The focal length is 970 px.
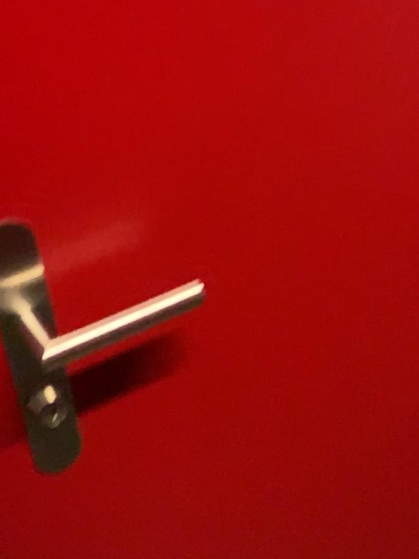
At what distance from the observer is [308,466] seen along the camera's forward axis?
977mm

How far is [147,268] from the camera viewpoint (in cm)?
76

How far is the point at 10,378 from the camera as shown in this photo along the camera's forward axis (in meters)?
0.74

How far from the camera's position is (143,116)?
0.69 m

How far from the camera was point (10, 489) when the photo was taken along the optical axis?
2.60 feet

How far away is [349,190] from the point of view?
83 centimetres

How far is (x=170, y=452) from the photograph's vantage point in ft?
2.84

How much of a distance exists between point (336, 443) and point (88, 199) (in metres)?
0.42

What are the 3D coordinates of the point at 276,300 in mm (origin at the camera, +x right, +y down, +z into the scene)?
(59, 18, 849)

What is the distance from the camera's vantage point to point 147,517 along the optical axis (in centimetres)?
89

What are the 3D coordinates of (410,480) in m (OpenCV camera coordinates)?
(0.23, 0.23, 1.09)

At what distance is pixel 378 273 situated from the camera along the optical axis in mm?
897

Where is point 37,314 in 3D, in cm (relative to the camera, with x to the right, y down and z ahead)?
(-13, 3, 73)

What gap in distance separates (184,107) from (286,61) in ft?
0.30
